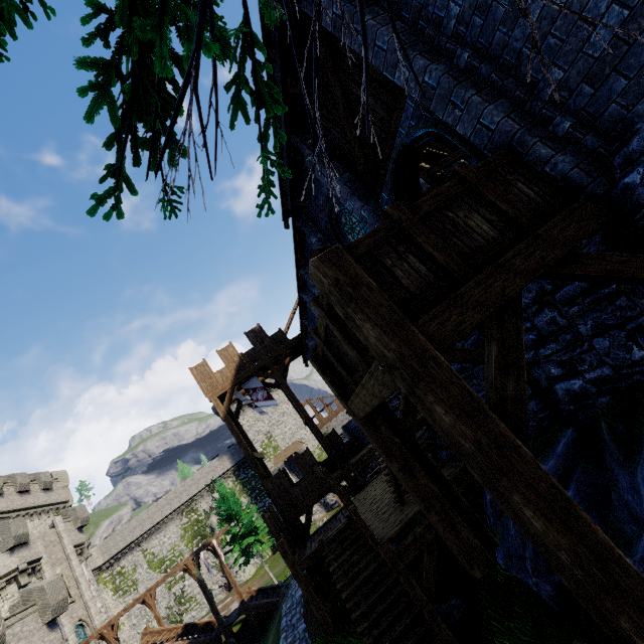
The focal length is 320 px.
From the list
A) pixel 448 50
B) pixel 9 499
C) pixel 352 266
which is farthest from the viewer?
pixel 9 499

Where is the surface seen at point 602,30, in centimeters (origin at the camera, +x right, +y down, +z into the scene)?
(260, -270, 298)

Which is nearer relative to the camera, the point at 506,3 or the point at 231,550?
the point at 506,3

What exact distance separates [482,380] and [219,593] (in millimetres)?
55838

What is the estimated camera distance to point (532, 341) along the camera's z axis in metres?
5.30

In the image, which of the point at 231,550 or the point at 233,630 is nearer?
the point at 233,630

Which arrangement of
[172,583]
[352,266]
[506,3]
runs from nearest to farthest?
[352,266] < [506,3] < [172,583]

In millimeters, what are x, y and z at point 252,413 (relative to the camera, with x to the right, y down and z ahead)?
(-11233, 14627, 51719)

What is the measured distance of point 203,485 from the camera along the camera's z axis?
49.7m

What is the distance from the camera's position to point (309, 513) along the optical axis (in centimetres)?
1698

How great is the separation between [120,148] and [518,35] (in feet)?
13.9

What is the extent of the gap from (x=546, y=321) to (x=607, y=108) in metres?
2.77

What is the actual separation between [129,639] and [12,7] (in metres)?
46.5

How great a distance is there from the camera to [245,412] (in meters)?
51.6

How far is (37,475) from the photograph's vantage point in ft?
109

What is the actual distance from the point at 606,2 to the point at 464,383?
3.64 metres

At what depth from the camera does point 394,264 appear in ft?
10.3

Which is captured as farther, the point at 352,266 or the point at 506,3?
the point at 506,3

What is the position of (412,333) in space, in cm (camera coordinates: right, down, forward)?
(75, 10, 268)

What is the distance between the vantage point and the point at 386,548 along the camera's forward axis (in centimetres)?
806

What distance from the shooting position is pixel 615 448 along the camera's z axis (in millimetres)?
4016

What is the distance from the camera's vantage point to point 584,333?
14.6ft

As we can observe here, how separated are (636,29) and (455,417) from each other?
3727 millimetres
